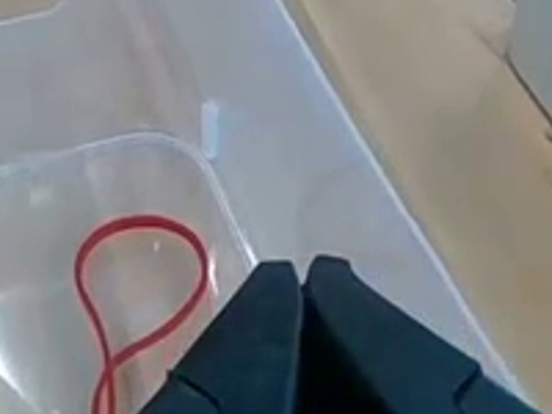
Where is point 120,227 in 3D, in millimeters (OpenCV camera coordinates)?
(-45, 6, 255)

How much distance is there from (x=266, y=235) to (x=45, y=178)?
0.225ft

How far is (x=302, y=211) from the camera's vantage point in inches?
10.09

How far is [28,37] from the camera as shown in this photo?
0.28m

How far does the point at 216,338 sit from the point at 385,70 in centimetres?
23.4

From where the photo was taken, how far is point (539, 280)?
10.05 inches

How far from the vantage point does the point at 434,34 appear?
0.32 metres

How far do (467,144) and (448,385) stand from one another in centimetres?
22.0

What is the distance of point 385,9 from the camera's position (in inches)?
12.69

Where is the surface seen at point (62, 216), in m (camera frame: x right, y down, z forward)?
(-0.062, 0.002, 0.257)

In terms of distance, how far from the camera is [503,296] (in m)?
0.25

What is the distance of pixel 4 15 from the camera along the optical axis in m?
0.31

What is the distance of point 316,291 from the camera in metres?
0.09

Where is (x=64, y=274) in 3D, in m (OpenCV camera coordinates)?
(-0.058, 0.018, 0.245)

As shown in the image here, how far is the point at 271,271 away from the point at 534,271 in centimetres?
17.4

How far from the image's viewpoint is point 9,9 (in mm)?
310
